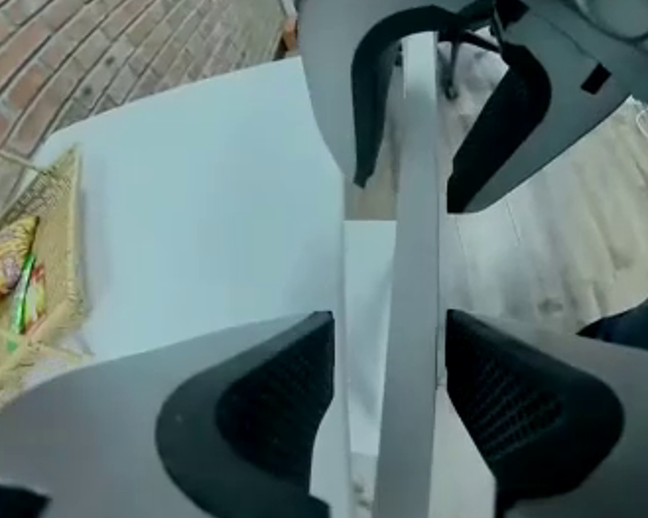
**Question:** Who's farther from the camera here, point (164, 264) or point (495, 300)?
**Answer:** point (495, 300)

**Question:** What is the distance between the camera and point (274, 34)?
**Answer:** around 143.5 cm

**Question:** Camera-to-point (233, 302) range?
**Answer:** around 23.9 cm

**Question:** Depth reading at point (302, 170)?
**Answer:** around 25.6 cm

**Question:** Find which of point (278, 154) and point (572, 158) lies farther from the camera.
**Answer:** point (572, 158)

